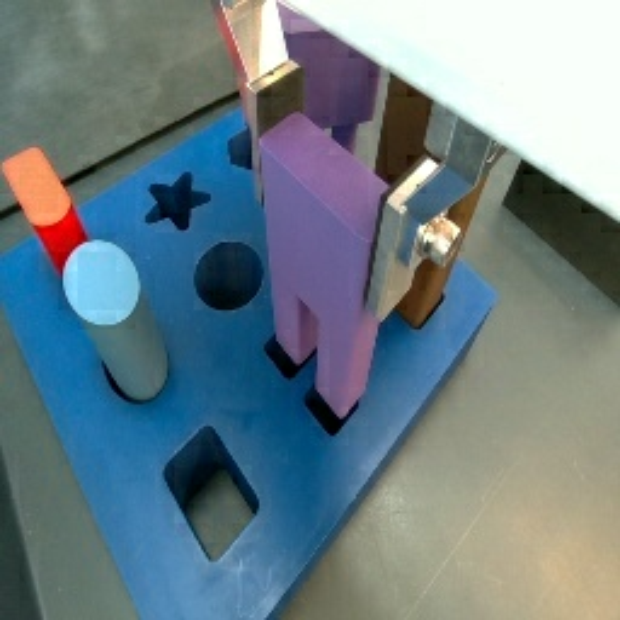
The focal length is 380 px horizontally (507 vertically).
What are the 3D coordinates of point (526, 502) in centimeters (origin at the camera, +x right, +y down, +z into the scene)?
(13.7, 8.7, 23.0)

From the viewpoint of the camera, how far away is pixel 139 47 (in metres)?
0.360

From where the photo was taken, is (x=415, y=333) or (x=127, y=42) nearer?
(x=415, y=333)

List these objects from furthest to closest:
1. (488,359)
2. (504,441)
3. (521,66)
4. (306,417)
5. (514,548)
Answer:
(488,359)
(504,441)
(514,548)
(306,417)
(521,66)

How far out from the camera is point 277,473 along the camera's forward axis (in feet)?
0.604

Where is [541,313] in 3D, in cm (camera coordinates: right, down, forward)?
(18.7, 0.1, 29.5)

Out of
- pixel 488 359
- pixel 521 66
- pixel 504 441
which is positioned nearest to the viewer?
pixel 521 66

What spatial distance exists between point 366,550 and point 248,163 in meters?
0.243

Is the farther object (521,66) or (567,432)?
(567,432)

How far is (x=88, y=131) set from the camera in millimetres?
347

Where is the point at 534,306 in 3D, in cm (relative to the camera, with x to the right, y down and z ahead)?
(18.4, -0.4, 29.9)

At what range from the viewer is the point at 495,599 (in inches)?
8.11

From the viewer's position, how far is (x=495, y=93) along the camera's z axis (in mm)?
65

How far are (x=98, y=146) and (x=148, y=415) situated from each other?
0.249m

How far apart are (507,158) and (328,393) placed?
0.306m

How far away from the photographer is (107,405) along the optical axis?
0.644 ft

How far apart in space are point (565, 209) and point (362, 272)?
267 mm

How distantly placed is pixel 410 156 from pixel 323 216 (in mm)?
66

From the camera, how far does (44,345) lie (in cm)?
21.1

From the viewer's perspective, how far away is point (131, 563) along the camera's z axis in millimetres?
164

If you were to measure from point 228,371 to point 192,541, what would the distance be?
66mm

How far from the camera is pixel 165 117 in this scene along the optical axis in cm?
37.8

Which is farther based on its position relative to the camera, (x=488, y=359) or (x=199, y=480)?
(x=488, y=359)
